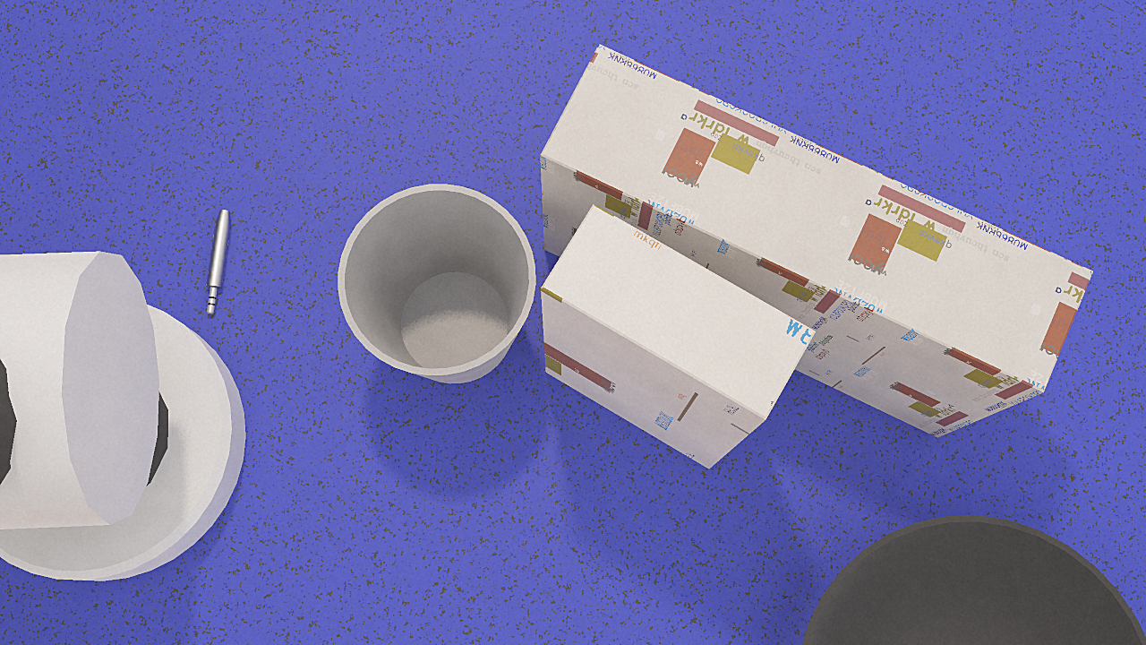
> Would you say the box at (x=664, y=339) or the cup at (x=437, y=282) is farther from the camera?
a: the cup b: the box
a
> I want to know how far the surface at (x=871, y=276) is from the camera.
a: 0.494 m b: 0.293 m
a
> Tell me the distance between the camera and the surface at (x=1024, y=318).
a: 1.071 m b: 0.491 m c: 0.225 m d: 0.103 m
b
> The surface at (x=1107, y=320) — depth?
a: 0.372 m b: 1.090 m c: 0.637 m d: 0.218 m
c
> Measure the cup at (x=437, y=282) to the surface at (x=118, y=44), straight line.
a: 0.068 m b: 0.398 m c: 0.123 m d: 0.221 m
d
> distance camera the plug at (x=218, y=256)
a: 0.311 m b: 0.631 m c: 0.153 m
b
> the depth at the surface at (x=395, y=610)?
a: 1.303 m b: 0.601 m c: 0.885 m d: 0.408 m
b
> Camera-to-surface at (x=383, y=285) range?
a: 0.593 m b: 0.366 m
a
